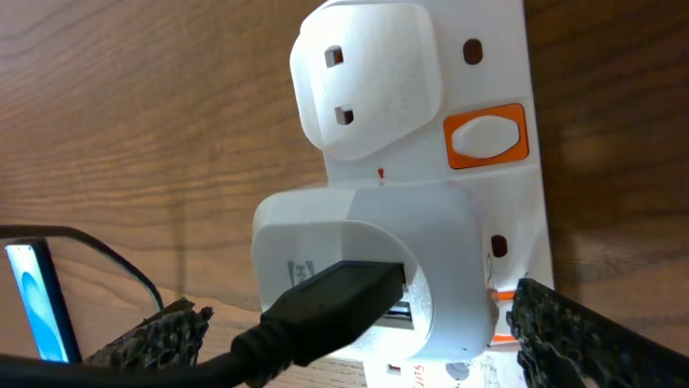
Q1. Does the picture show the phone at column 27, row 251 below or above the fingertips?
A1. above

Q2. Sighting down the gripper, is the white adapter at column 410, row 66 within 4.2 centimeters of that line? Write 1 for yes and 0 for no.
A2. 0

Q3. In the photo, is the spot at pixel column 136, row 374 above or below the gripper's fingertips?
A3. below

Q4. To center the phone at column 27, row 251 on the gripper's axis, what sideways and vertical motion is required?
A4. left 28.3 centimeters, down 10.6 centimeters

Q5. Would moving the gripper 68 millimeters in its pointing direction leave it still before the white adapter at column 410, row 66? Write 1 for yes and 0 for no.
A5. 0

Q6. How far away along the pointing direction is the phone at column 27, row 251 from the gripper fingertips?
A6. 18.6 centimeters

